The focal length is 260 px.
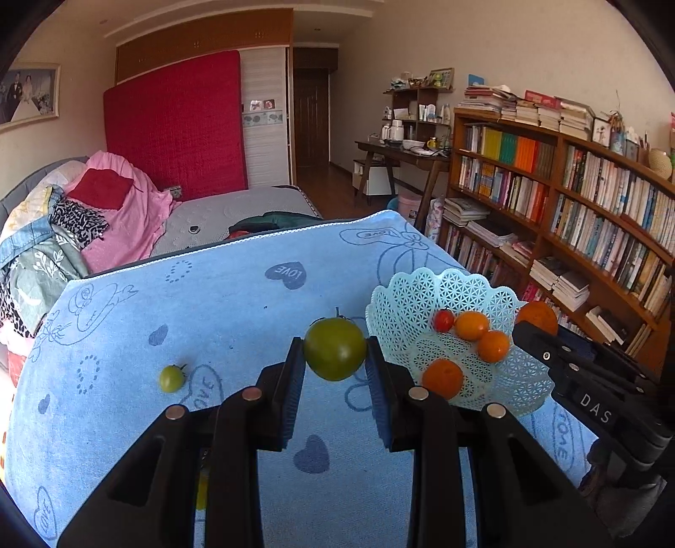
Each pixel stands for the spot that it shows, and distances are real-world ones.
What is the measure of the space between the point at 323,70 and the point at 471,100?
4211mm

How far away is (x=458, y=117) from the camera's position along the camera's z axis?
1.330m

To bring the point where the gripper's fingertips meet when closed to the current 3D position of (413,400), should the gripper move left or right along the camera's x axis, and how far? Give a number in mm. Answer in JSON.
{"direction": "right", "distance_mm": 25}

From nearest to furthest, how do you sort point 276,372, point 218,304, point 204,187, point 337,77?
point 276,372, point 218,304, point 204,187, point 337,77

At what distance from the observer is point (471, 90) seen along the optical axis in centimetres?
112.1

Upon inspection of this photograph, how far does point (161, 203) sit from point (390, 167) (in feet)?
7.508

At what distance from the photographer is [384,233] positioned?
0.494 m

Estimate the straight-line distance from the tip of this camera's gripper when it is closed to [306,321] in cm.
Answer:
19.0

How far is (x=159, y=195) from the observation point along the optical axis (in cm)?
163.6

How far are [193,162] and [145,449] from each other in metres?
3.076

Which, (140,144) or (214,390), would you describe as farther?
(140,144)

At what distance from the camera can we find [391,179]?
2709 mm

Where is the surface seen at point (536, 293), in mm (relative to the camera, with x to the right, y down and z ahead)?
(1094, 80, 1094)

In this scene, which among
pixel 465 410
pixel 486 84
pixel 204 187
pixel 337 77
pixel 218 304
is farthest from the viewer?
pixel 337 77

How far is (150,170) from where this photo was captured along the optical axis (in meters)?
2.222

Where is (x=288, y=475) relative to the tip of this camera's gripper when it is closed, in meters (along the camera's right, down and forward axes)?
(-0.038, 0.128, 0.036)

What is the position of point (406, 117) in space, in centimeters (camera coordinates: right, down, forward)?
(69.2, -154.8, 208.2)

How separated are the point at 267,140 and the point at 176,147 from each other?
1.138m

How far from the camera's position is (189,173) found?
7.897 feet

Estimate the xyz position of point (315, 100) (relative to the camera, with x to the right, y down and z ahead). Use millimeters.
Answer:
(-390, -3653, 4405)

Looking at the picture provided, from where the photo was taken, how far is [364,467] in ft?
0.570

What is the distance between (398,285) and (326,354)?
20.7 cm

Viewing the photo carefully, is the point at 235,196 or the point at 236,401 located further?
the point at 235,196

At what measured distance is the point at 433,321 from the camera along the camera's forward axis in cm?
29.1

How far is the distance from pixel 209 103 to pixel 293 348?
308.1 centimetres

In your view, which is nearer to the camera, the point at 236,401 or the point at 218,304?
the point at 236,401

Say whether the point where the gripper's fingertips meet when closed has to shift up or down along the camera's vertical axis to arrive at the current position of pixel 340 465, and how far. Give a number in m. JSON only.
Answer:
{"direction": "down", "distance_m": 0.121}
